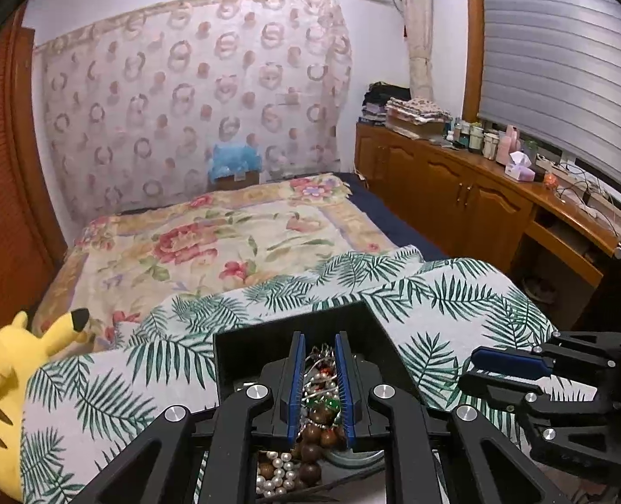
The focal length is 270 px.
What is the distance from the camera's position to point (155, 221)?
1074mm

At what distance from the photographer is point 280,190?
1.283 meters

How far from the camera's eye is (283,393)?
0.076 m

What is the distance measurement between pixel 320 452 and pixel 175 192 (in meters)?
2.003

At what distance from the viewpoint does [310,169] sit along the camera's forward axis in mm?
2035

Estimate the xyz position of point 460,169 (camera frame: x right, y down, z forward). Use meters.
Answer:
(0.776, -0.449, 1.209)

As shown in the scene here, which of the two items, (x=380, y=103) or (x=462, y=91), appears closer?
(x=462, y=91)

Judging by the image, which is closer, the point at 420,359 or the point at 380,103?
the point at 420,359

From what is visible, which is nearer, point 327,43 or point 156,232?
point 156,232

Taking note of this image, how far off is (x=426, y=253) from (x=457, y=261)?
556 millimetres

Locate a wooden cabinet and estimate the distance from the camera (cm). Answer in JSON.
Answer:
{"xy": [473, 194], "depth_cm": 115.8}

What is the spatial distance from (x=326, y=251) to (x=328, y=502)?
2.535 ft

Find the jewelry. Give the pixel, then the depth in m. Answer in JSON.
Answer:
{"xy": [319, 413], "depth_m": 0.170}

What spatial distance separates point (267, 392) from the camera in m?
0.073

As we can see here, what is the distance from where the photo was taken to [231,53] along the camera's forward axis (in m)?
1.399

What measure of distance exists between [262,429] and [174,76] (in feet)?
6.536

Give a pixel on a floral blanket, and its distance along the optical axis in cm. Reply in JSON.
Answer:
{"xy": [234, 233], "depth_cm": 98.5}

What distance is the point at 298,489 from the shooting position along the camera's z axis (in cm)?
11.5

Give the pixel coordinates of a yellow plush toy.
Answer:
[2,386]

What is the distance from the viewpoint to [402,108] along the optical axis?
1.469 metres

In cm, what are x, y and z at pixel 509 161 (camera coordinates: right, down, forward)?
(96.5, -47.1, 99.6)
